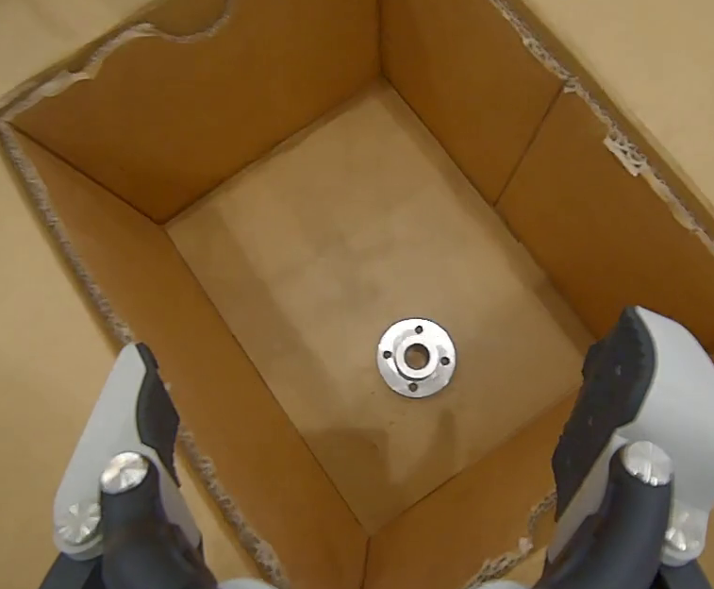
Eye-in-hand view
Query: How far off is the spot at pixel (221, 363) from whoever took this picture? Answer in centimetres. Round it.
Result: 28 centimetres
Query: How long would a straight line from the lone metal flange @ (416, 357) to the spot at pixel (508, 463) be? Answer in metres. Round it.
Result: 0.10 metres
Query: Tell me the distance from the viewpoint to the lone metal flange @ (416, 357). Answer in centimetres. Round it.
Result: 33 centimetres
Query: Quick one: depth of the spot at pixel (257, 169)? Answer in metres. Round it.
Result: 0.37 metres
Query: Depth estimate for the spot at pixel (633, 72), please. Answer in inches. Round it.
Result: 7 inches
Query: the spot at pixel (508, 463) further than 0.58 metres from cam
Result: no
